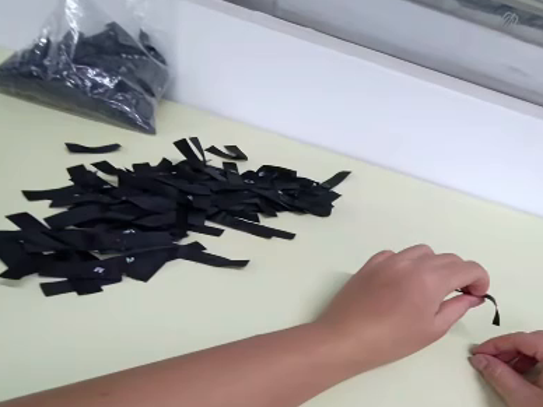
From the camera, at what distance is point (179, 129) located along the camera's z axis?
23.50 inches

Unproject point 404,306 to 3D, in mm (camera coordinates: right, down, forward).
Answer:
(81, 83, 255)

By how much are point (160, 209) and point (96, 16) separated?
14.30 inches

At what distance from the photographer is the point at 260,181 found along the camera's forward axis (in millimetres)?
480

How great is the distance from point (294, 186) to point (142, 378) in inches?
12.93

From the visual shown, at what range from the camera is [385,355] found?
24.9 cm

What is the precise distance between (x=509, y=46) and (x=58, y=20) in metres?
0.499

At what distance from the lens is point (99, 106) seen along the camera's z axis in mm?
554

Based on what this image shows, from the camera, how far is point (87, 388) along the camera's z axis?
206 millimetres

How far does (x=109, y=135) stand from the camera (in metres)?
0.541

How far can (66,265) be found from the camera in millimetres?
347

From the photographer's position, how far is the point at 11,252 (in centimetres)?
35.4

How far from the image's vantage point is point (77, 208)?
1.296 ft

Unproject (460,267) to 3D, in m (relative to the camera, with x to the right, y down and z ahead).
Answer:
(0.124, 0.055, 0.275)

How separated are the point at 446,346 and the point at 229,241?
0.216 m

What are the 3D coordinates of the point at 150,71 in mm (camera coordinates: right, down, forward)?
(-124, -186, 593)
